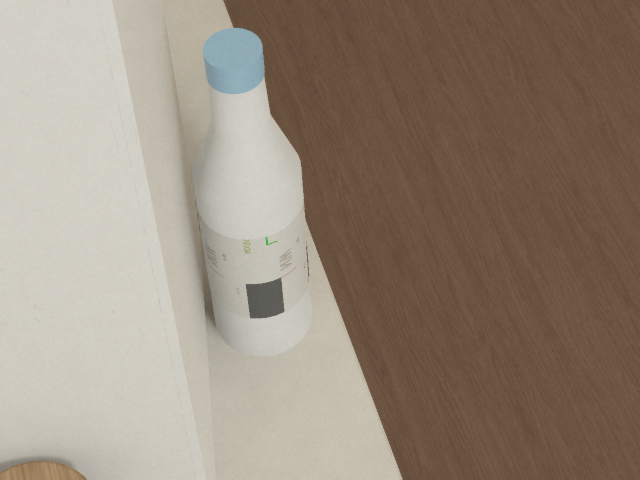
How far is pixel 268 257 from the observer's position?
84.6 cm

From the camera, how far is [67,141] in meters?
0.563

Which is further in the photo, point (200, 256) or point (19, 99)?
point (200, 256)

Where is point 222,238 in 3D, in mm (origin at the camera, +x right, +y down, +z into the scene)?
(-54, -1, 836)

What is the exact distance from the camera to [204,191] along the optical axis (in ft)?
2.680

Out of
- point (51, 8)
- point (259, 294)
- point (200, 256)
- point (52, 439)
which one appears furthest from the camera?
point (200, 256)

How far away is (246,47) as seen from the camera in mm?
758

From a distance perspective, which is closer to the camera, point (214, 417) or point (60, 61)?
point (60, 61)

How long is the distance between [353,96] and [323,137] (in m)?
0.085

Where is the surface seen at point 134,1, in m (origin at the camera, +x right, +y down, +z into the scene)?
(-0.076, -0.097, 0.618)

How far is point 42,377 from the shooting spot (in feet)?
2.239

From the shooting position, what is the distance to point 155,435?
2.397 ft

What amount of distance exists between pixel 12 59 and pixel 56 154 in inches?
2.02

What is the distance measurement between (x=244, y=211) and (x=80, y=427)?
0.518 feet

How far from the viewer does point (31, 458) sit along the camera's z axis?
73.6 centimetres

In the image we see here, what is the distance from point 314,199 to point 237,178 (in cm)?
116.4

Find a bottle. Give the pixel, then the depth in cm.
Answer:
(250, 205), 81.0 cm

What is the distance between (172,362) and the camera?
0.690 meters
